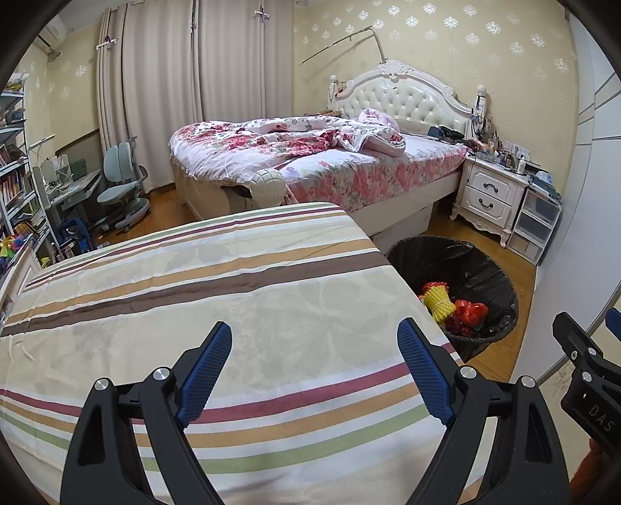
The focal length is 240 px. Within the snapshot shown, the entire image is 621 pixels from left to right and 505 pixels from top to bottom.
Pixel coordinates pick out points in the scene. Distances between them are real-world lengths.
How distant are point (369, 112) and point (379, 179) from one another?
0.728m

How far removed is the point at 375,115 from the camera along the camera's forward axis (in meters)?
1.229

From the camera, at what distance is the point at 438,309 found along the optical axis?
1.294ft

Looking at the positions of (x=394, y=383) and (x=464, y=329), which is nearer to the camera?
(x=394, y=383)

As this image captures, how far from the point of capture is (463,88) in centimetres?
137.7

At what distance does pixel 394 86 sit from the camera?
1827 millimetres

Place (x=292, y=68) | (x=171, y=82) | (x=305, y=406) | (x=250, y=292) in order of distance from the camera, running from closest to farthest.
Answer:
(x=305, y=406) → (x=250, y=292) → (x=171, y=82) → (x=292, y=68)

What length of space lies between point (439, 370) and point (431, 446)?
112 millimetres

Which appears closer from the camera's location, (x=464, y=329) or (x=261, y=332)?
(x=261, y=332)

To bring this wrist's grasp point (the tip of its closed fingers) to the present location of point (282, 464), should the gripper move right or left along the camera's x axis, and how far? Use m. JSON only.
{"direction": "left", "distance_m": 0.021}

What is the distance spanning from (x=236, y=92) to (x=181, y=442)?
318.3 centimetres

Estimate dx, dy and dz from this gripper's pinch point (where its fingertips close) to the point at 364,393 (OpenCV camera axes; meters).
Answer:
(0.039, 0.067, 0.030)

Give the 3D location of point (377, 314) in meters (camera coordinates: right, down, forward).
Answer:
(0.062, 0.052, 0.224)

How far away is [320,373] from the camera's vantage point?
0.175 meters

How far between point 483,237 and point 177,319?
196.4 centimetres

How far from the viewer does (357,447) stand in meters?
0.125

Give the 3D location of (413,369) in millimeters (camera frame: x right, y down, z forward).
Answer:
(45, 48, 92)

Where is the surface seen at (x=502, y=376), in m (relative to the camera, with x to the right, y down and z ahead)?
(0.797, 0.486, 0.679)

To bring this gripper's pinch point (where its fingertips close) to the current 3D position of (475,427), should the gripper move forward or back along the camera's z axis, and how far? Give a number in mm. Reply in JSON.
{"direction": "back", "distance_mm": 87}

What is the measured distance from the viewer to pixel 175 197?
219.4 cm

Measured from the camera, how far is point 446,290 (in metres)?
0.425

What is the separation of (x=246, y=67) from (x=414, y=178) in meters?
2.594

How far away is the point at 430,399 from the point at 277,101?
342.9 cm

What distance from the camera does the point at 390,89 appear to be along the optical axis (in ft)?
6.145

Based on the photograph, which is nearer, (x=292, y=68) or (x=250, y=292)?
(x=250, y=292)

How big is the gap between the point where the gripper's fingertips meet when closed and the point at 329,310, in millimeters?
99

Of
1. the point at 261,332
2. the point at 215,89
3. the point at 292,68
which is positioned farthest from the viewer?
the point at 292,68
